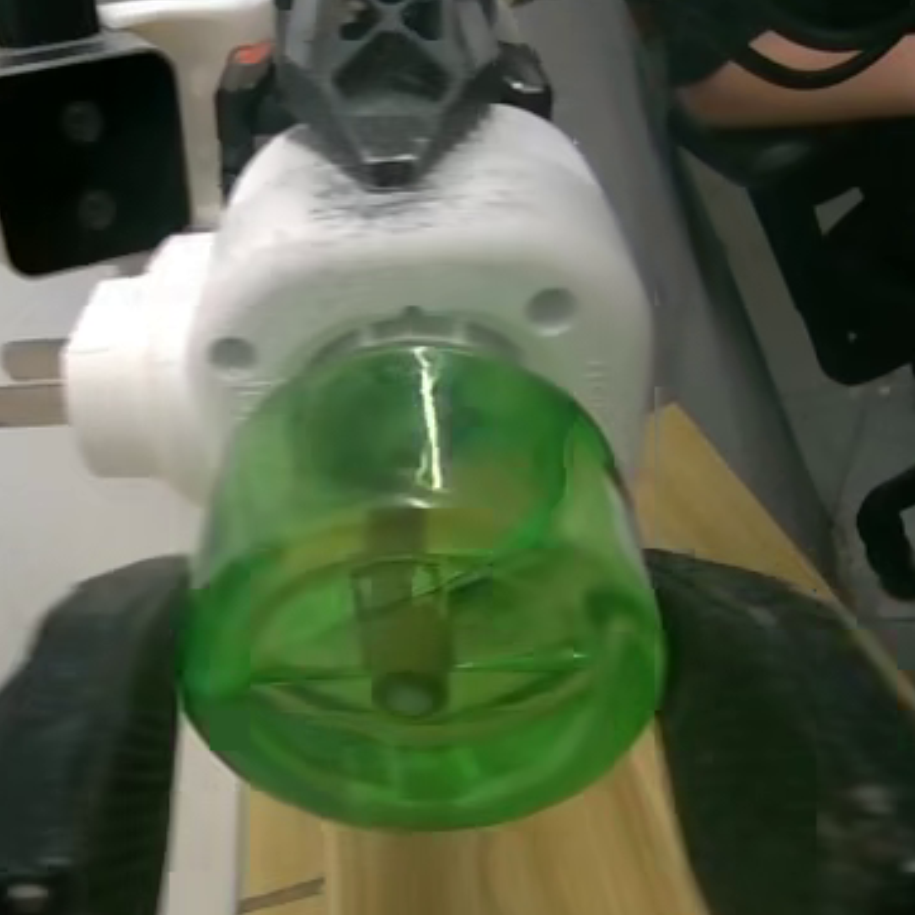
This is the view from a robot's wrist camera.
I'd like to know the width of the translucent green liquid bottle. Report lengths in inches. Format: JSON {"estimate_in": 1.6}
